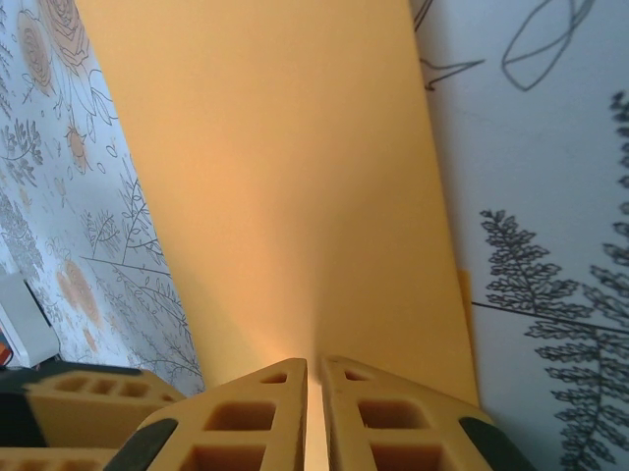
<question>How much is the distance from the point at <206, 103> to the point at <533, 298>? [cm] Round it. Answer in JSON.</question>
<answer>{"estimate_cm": 7}</answer>
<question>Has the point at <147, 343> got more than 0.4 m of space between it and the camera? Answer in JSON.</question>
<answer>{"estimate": false}</answer>
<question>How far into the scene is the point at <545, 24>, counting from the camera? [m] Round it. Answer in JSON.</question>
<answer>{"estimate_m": 0.04}</answer>
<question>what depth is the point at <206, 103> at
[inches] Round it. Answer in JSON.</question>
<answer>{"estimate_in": 3}</answer>
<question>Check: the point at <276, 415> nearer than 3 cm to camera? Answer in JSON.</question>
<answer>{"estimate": false}</answer>
